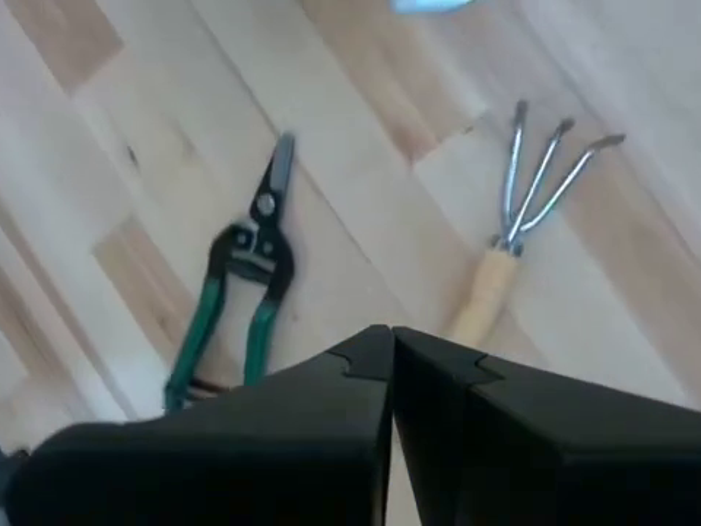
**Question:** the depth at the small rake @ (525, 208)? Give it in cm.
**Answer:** 22.3

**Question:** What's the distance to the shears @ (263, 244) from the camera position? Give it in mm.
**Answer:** 245

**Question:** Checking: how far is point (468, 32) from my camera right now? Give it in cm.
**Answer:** 21.9

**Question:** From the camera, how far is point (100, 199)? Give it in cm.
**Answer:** 27.0

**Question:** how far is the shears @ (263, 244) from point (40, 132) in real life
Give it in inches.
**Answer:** 6.1

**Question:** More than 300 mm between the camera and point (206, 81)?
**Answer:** nope

